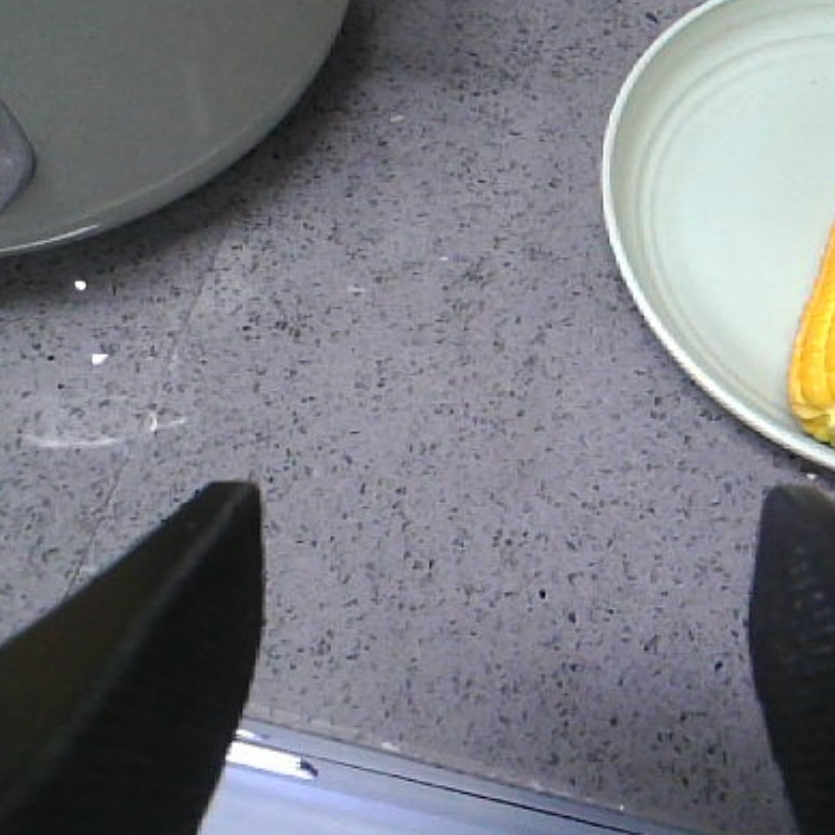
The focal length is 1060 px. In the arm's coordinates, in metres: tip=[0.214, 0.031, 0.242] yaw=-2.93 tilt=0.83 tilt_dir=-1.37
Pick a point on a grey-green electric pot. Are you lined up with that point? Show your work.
Grey-green electric pot: pixel (110, 50)
Going straight down, the gripper lands at: (490, 712)
Gap right in the image ≈ -0.100 m
Gap up in the image ≈ 0.148 m
Image right, in the arm's axes = (cos(yaw), sin(yaw)) = (cos(-2.93), sin(-2.93)) = (-0.978, -0.210)
Image up, in the arm's axes = (-sin(yaw), cos(yaw)) = (0.210, -0.978)
Move = gap right × image right + gap up × image up = -0.100 × (-0.978, -0.210) + 0.148 × (0.210, -0.978) = (0.129, -0.124) m
New position = tip + move = (0.214, 0.031) + (0.129, -0.124) = (0.343, -0.093) m
Length of the move = √(0.129² + (-0.124)²) = 0.179 m
Lined up (within 0.02 m)? 0.179 ≥ 0.02, so no
